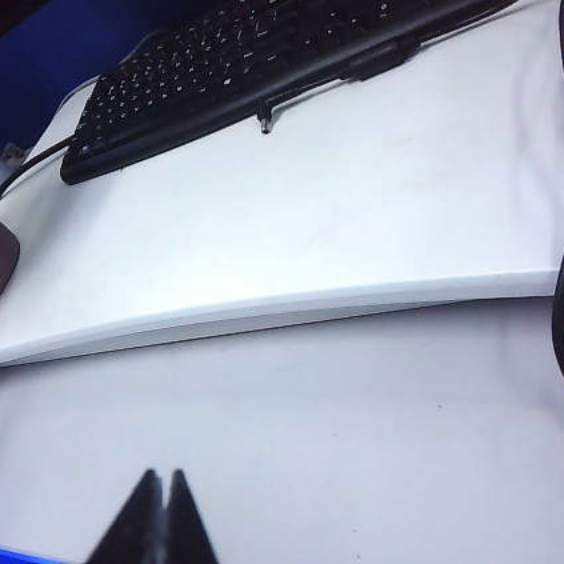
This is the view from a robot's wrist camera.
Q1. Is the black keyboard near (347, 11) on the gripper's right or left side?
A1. right

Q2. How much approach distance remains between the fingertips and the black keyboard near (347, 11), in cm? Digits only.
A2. 39.4

